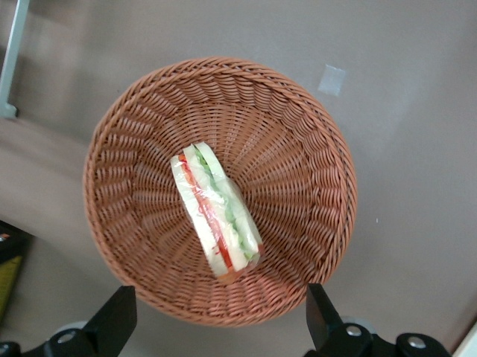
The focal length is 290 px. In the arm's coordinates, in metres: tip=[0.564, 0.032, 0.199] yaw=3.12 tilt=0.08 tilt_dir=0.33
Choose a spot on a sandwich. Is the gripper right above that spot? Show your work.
Sandwich: at (215, 211)
Where the gripper would land: (234, 219)
Offset right in the image ≈ -0.019 m
Offset up in the image ≈ 0.005 m
Image right, in the arm's axes = (cos(yaw), sin(yaw)) = (cos(3.12), sin(3.12)) = (-1.000, 0.022)
Image up, in the arm's axes = (-sin(yaw), cos(yaw)) = (-0.022, -1.000)
Move = offset right × image right + offset up × image up = -0.019 × (-1.000, 0.022) + 0.005 × (-0.022, -1.000) = (0.019, -0.005) m
New position = tip + move = (0.564, 0.032) + (0.019, -0.005) = (0.583, 0.027) m
Length of the move = √(0.019² + (-0.005)²) = 0.01965 m
Lined up (within 0.02 m)? 0.01965 < 0.02, so yes
